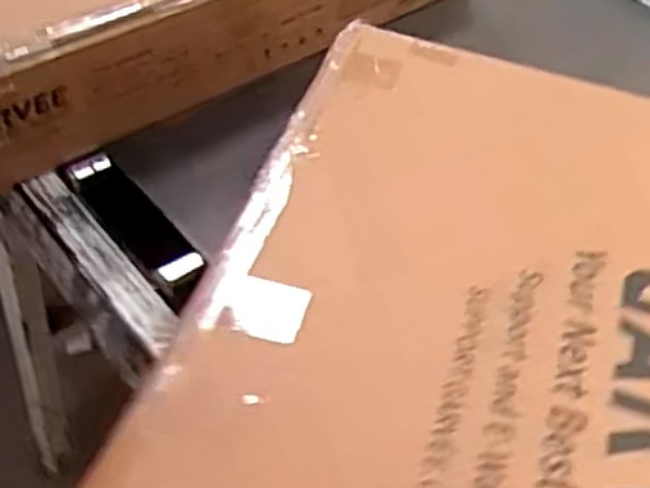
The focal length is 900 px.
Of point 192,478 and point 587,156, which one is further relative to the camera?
point 587,156

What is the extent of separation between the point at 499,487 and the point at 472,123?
1.543 ft

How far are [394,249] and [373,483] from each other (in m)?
0.440

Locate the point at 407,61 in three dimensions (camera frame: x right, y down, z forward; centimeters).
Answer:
(9.1, -20.3, 99.2)

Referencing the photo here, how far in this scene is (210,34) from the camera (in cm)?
109.2

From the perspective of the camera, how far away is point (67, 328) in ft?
4.684

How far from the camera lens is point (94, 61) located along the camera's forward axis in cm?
98.0

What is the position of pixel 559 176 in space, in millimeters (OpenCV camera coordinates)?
(260, -76, 1008)

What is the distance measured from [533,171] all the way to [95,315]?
0.508 m

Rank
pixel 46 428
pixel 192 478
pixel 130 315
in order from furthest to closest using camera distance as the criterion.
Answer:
1. pixel 46 428
2. pixel 130 315
3. pixel 192 478

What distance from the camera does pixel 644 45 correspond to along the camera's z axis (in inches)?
58.73

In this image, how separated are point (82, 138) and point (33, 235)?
0.410ft

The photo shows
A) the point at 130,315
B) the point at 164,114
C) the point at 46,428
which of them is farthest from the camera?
the point at 46,428

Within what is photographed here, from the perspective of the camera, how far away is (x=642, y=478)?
652 mm

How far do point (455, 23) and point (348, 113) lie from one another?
0.499 meters

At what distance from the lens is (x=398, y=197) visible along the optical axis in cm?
102.9

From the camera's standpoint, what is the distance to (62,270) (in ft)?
3.312

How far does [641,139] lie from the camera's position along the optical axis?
99.0 cm

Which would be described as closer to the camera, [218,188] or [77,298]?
[77,298]

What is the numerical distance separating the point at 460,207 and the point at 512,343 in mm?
333

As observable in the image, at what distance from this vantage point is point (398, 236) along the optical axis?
103.8 centimetres

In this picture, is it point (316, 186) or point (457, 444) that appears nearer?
point (457, 444)

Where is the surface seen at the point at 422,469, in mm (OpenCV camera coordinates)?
(67, 155, 642)
